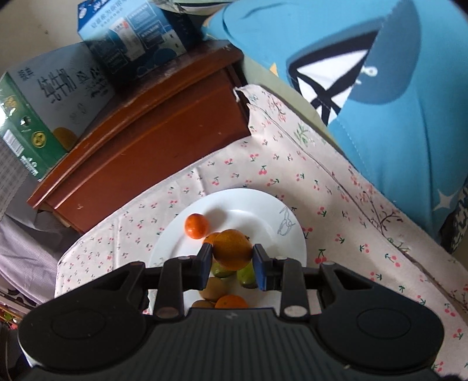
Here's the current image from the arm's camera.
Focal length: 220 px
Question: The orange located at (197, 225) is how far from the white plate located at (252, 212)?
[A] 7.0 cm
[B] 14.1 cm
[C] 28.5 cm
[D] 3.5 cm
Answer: A

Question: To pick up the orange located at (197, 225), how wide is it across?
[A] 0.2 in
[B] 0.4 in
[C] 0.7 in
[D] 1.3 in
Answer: D

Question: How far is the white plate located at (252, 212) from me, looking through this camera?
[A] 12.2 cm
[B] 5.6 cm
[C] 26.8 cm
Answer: C

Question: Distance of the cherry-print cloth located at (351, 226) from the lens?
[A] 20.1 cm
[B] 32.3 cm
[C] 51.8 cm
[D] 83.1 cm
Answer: A

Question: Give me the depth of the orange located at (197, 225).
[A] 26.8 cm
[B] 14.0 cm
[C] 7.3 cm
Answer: A

